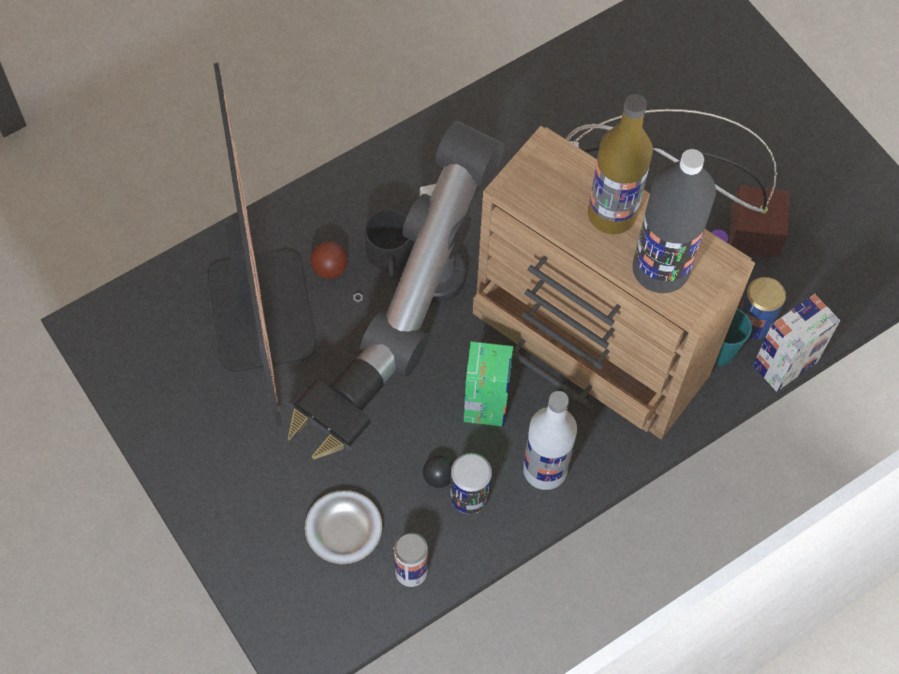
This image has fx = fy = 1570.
nearer to lens (the bowl at (343, 527) / the bottle at (621, 170)): the bottle
camera distance the point at (26, 205) minus the ball at (329, 260): 109cm
Euclidean distance the bottle at (621, 170) to the bowl at (343, 527): 80cm
closest to lens, the point at (217, 308) or the point at (799, 448): the point at (217, 308)
distance camera to the point at (591, 291): 243cm
